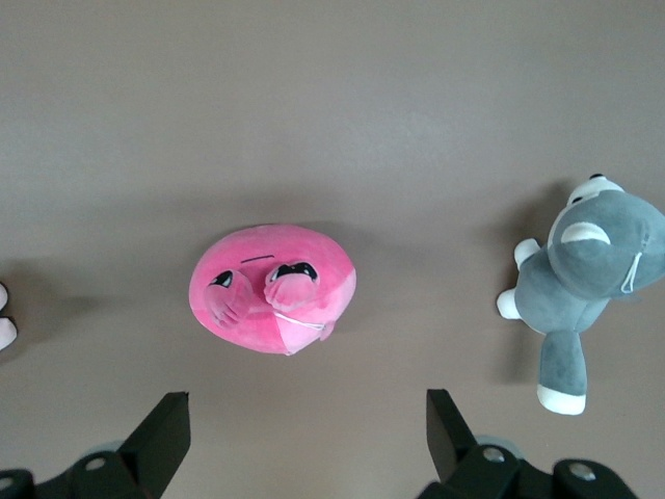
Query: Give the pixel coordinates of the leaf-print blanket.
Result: Not found
Query: Locate the grey plush with one point.
Result: (581, 281)
Query: Locate a pink toy and estimate the distance from the camera (cm).
Result: (273, 289), 35.6 cm
